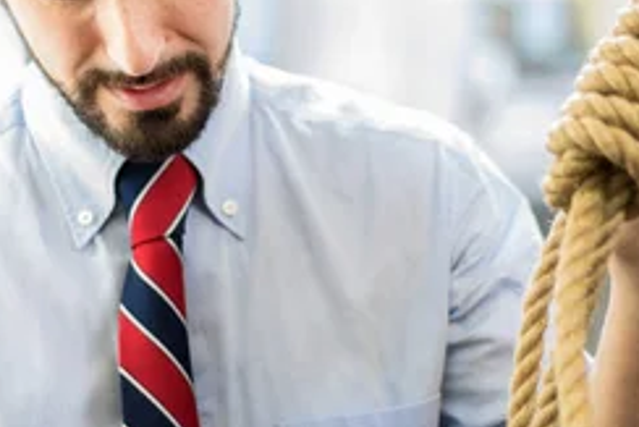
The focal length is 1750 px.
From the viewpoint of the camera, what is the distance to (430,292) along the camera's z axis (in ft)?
3.94

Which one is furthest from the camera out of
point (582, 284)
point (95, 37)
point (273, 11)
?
point (273, 11)

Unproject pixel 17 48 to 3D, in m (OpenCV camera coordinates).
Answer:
(-0.24, -0.13, 1.37)

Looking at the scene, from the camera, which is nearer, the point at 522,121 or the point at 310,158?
the point at 310,158

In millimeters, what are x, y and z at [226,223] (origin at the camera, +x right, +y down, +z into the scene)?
(-63, 7, 1193)

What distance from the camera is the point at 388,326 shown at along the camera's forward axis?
1197 millimetres

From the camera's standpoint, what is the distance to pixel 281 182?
1.23m

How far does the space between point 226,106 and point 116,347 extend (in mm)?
181

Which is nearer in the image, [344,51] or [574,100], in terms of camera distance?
[574,100]

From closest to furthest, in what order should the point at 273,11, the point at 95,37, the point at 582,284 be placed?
the point at 582,284 → the point at 95,37 → the point at 273,11

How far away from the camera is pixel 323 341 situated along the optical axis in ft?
3.92

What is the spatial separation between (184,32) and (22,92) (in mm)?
174

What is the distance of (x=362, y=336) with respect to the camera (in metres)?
1.20

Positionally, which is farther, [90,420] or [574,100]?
[90,420]

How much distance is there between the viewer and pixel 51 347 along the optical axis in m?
1.15

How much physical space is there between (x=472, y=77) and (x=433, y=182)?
28 centimetres

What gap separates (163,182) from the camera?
3.82 feet

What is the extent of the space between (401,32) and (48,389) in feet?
1.58

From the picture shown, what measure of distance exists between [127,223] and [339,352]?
0.55 ft

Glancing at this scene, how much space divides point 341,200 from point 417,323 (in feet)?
0.34

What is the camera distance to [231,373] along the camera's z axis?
1.18 metres

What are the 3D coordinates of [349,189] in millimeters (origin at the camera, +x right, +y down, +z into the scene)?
(21, -17, 1234)

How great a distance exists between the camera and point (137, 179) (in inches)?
45.9
